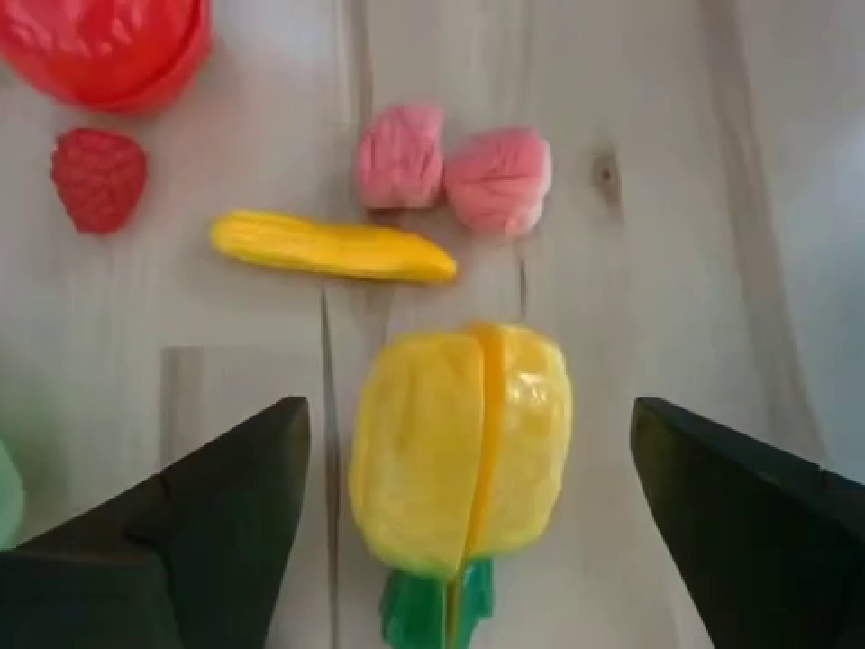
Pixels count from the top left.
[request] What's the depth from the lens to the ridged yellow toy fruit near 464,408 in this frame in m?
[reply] 0.122 metres.
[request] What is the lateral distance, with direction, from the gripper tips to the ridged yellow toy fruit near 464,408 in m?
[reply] 0.003 metres left.
